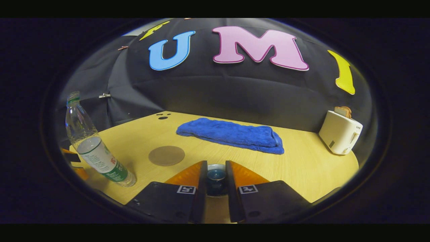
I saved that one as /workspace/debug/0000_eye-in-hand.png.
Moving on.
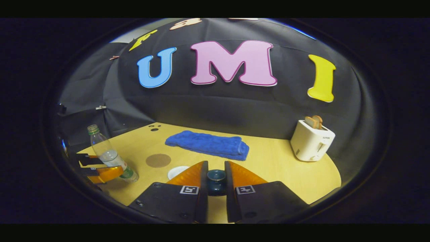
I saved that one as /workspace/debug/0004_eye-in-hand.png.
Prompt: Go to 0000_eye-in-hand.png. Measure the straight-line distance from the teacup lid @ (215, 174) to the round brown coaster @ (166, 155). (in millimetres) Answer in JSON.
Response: {"estimate_mm": 201}

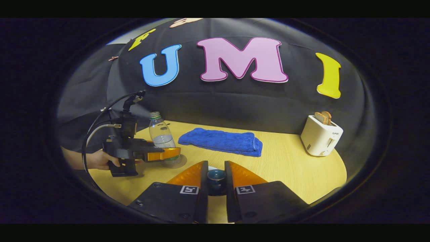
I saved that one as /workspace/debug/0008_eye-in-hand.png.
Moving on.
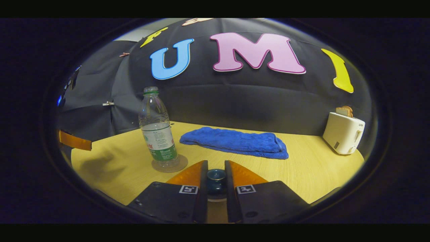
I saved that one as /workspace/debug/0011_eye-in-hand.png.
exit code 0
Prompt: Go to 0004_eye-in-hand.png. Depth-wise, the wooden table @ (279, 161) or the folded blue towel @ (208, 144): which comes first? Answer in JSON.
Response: {"estimate": "wooden table"}

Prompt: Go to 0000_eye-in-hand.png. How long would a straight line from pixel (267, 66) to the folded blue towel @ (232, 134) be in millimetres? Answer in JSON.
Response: {"estimate_mm": 317}

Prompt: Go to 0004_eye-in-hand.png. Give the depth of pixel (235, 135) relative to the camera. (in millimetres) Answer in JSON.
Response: {"estimate_mm": 562}

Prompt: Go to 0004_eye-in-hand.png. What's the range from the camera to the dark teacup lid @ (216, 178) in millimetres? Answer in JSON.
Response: {"estimate_mm": 101}

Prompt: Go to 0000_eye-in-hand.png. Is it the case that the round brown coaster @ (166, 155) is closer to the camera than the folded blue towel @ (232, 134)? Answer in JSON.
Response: {"estimate": true}

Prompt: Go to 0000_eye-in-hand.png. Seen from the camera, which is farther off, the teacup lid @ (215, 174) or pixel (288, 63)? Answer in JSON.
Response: {"estimate": "pixel (288, 63)"}

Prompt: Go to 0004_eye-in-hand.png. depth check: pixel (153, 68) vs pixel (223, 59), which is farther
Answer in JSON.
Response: {"estimate": "pixel (153, 68)"}

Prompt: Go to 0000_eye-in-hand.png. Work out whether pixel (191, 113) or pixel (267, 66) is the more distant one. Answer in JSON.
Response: {"estimate": "pixel (191, 113)"}

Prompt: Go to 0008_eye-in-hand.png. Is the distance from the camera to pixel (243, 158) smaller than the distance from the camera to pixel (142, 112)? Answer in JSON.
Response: {"estimate": true}

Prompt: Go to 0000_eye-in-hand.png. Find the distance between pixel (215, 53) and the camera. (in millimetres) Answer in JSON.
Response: {"estimate_mm": 354}

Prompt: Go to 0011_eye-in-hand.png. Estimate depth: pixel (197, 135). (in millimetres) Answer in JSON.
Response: {"estimate_mm": 388}

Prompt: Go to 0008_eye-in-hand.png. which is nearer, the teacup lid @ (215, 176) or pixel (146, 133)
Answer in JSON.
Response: {"estimate": "teacup lid @ (215, 176)"}

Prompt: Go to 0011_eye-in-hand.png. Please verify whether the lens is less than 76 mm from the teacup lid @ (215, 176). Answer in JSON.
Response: {"estimate": false}

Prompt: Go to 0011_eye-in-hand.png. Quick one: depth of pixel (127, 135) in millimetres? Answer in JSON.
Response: {"estimate_mm": 416}

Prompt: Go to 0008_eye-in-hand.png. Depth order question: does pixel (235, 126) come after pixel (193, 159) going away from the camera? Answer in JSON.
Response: {"estimate": true}

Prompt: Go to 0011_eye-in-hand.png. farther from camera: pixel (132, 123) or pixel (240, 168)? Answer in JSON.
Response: {"estimate": "pixel (132, 123)"}

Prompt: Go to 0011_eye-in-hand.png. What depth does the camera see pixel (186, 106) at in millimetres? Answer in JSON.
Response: {"estimate_mm": 551}

